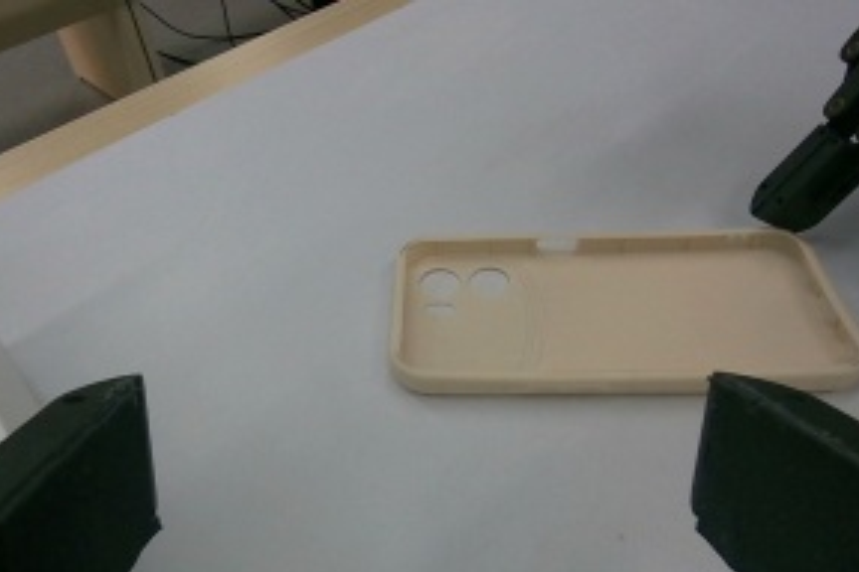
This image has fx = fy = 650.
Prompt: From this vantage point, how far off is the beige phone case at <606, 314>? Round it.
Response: Depth: 26 centimeters.

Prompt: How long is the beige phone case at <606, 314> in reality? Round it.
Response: 17 centimeters, roughly.

